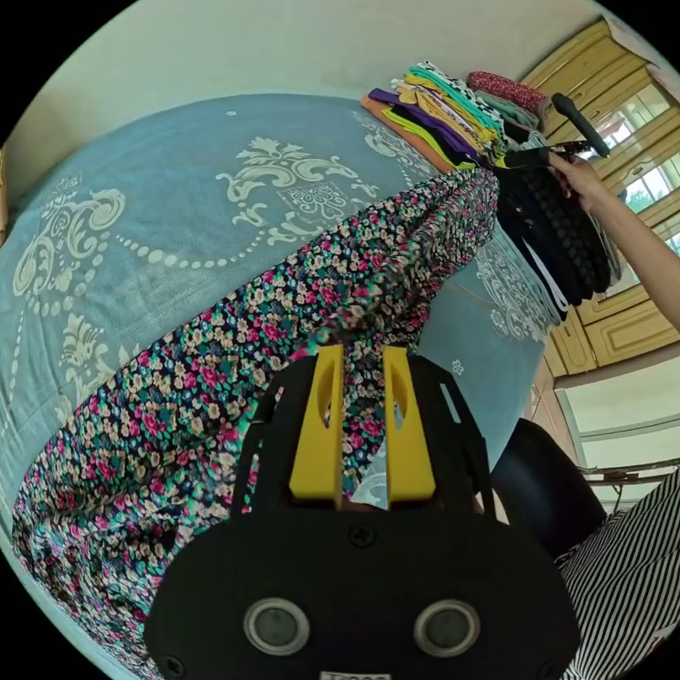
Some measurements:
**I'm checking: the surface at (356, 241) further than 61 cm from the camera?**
nope

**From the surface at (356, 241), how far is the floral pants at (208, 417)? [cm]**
Around 29.9 cm.

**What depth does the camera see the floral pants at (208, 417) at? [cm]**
21.1 cm.

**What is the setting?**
It is a bedroom, with clothes laid out on a bed.

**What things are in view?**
Floral garment, folded clothes, bed, wooden cabinet, gripper, a person's arm, striped fabric

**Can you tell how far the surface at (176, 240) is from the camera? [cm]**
Maybe 26.0 cm.

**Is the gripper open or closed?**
Partly open

